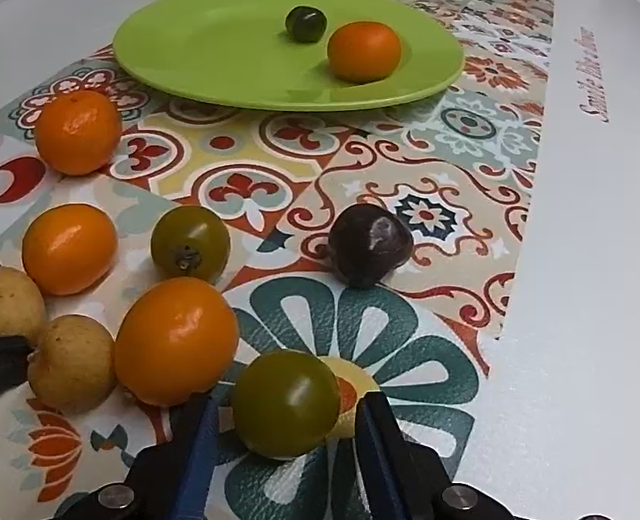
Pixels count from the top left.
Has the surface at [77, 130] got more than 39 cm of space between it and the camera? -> no
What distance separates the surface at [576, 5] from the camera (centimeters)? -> 55.2 cm
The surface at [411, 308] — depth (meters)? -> 0.166 m
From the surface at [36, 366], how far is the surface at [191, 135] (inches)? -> 5.6 in
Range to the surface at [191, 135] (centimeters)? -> 22.5 cm
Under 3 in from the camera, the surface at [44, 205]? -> no
